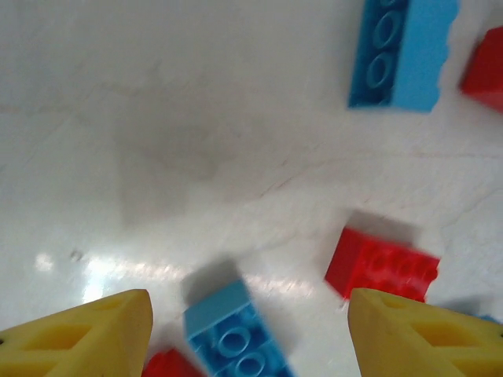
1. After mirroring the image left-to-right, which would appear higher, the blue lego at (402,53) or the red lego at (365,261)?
the blue lego
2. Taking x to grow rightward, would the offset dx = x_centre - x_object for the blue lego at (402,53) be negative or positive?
negative
